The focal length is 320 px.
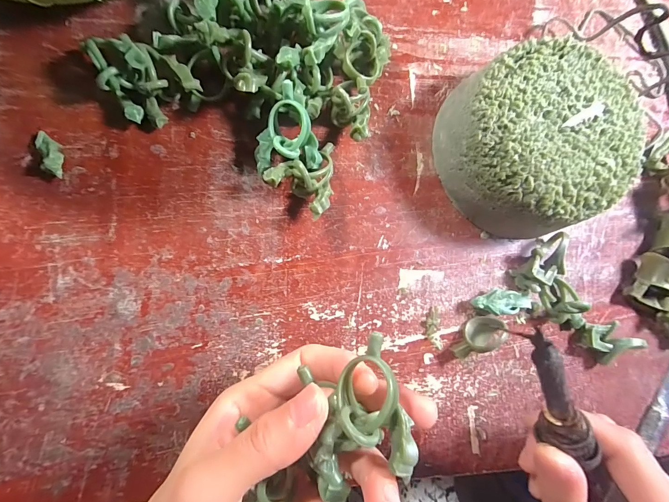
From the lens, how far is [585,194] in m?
0.164

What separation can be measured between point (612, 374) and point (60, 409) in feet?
1.088

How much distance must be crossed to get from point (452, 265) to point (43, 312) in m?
0.230

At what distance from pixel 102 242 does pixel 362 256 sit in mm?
144

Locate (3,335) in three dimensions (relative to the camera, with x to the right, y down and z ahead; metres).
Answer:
(-0.169, 0.043, 0.165)

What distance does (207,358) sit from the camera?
0.579ft

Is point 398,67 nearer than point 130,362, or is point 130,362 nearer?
point 130,362

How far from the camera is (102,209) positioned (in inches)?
6.90

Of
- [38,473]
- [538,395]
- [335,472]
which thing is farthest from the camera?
[538,395]

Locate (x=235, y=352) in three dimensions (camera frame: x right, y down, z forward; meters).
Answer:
(-0.055, 0.057, 0.179)

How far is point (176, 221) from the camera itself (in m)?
0.180

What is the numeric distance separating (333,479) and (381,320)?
93mm

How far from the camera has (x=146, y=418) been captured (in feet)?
0.559

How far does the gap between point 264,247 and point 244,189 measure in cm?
3.6

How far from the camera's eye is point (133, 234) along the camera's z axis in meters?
0.176

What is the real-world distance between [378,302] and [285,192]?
8.6 centimetres

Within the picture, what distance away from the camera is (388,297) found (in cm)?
19.3

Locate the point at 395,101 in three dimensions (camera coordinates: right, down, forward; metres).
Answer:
(0.039, -0.096, 0.202)

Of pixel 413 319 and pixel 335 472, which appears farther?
pixel 413 319

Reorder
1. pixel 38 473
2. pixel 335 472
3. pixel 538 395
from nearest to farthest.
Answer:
pixel 335 472 → pixel 38 473 → pixel 538 395

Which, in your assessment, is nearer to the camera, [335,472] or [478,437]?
[335,472]

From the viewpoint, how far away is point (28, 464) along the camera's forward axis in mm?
161

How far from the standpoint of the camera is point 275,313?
0.601 ft
